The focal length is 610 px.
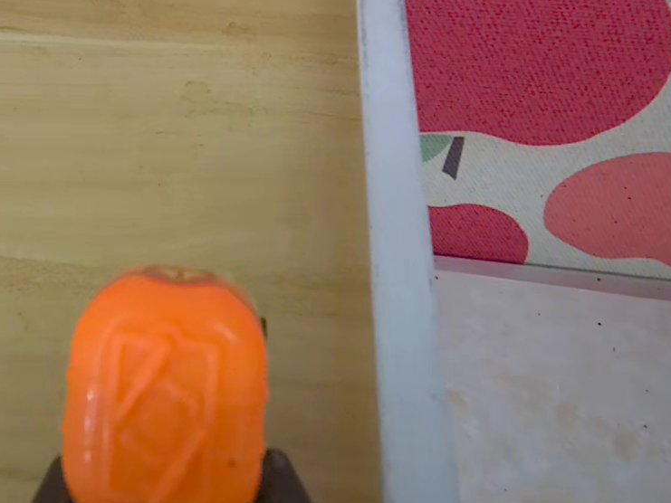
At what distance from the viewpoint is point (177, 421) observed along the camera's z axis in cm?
7.1

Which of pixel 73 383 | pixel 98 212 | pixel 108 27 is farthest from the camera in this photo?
pixel 108 27

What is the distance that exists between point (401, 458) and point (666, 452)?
1.506 ft

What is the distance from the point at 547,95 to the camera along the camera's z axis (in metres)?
0.418

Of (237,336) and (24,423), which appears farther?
(24,423)

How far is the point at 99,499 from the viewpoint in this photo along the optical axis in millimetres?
71

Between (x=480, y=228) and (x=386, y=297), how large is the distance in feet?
1.429

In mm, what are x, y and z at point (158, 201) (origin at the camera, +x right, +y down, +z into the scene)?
(-45, -12, 150)

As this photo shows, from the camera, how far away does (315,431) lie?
0.136 metres

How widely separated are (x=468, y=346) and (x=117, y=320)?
1.537 feet

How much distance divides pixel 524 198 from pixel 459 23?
18.0 centimetres

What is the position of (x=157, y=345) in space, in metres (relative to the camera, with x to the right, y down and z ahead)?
(-0.021, 0.010, 0.070)

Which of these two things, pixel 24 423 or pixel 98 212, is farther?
pixel 98 212

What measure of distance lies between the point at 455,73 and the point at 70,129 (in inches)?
11.57

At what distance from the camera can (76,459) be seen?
0.071 metres

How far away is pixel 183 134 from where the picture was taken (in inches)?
6.32

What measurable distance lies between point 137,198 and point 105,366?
87mm

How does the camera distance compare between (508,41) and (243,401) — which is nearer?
(243,401)

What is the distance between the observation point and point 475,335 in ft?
1.725

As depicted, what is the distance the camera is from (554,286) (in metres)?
0.553

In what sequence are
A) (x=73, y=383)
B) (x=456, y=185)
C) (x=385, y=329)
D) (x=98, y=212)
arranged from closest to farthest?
(x=73, y=383), (x=385, y=329), (x=98, y=212), (x=456, y=185)

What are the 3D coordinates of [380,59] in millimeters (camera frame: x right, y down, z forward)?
(10, -43, 149)

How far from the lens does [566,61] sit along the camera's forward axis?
1.288ft
